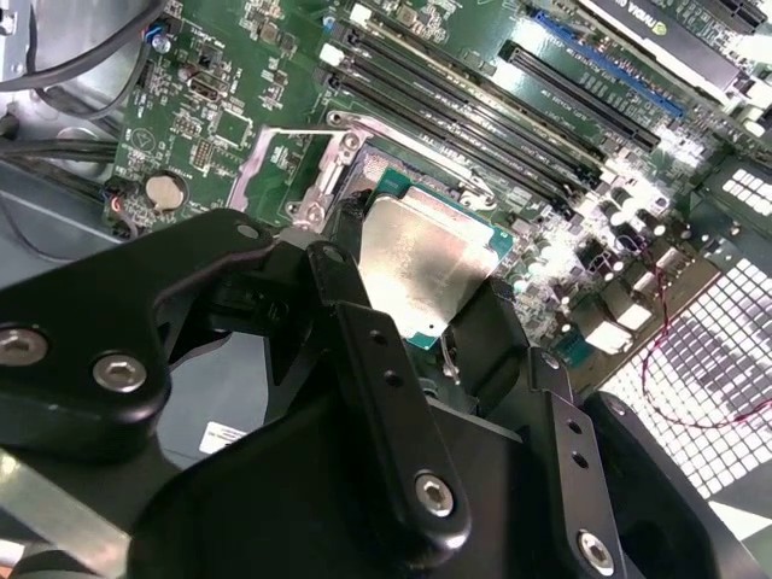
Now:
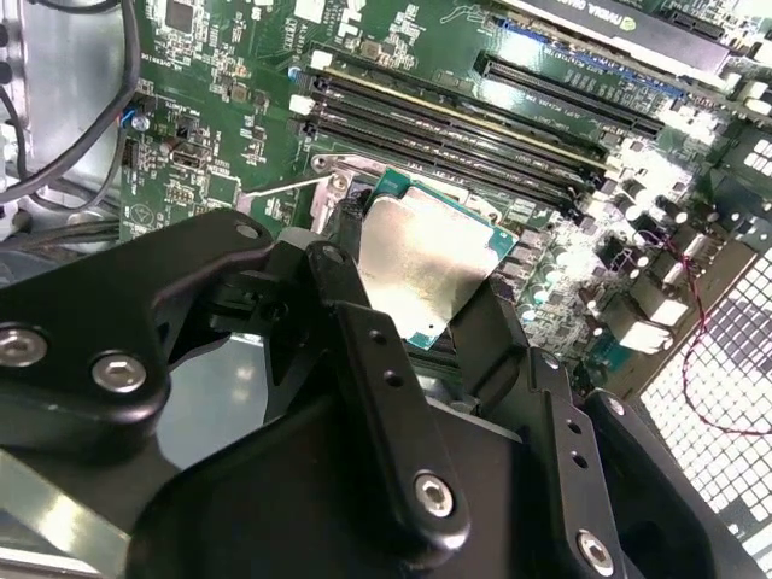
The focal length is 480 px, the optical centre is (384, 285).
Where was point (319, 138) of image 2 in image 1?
[339, 94]
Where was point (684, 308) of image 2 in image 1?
[648, 314]
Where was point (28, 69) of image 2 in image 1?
out of view
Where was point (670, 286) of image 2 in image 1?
[637, 293]
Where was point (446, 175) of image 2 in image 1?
[454, 153]
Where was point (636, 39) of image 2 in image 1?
[664, 44]
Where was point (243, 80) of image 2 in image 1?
[275, 20]
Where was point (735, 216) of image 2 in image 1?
[704, 237]
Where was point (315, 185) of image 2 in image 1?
[328, 138]
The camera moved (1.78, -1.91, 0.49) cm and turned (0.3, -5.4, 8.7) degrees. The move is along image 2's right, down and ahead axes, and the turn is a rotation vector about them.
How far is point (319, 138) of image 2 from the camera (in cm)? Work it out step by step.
Match in image 1: (339, 94)
Lens distortion: small
With the camera's turn undone = (339, 94) rotated by (-0.3, 5.4, -8.7) degrees = (356, 104)
Disparity in x = 356 − 319 = 37 px
Pixels from centre = 356 − 384 = -28 px
Depth = (focal length × move right − pixels from centre × move ahead) / disparity = (480 × 1.78 − (-28) × 0.49) / 37 = (854.4 − (-13.72)) / 37 = 868.12 / 37 = 23.5 cm
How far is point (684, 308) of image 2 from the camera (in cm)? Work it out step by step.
Match in image 1: (648, 314)
Lens distortion: small
With the camera's turn undone = (648, 314) rotated by (-0.3, 5.4, -8.7) degrees = (712, 272)
Disparity in y = 272 − 308 = -36 px
Pixels from centre = 272 − 285 = -13 px
Depth = (focal length × move down − pixels from centre × move ahead) / disparity = (480 × (-1.91) − (-13) × 0.49) / (-36) = (-916.8 − (-6.37)) / (-36) = -910.43 / (-36) = 25.3 cm
